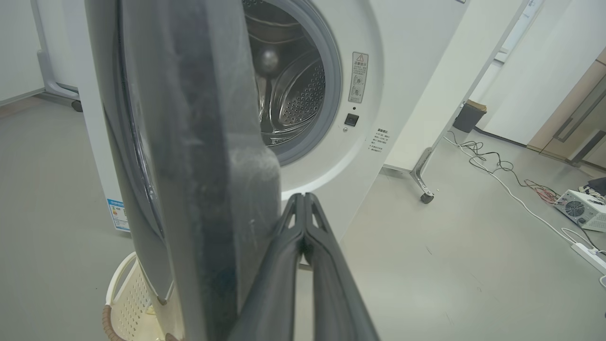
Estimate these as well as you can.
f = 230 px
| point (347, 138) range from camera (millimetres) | 453 |
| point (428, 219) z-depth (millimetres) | 1063 |
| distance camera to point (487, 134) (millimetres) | 2860 |
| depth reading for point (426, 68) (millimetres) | 368 |
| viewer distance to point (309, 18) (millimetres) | 342 |
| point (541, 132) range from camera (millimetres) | 2531 |
